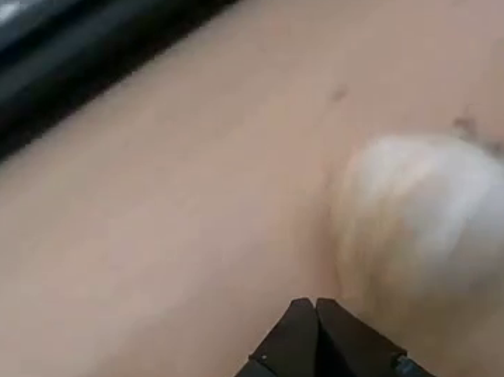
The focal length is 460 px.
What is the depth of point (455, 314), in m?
0.118
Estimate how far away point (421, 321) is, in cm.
11.8
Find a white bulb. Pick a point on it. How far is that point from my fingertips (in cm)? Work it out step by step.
Where the fingertips would meet: pixel (312, 329), depth ≈ 11.0 cm
White bulb: pixel (445, 209), depth ≈ 12.1 cm
Ahead = object depth - fingertip depth = 12.1 - 11.0 = 1.1 cm
Right of the fingertips ≈ 3.7 cm
Down from the fingertips ≈ -3.0 cm
Distance = sqrt(ahead^2 + right^2 + down^2) = sqrt(1.1^2 + 3.7^2 + (-3.0)^2) = 4.9 cm
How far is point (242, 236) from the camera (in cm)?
12.0
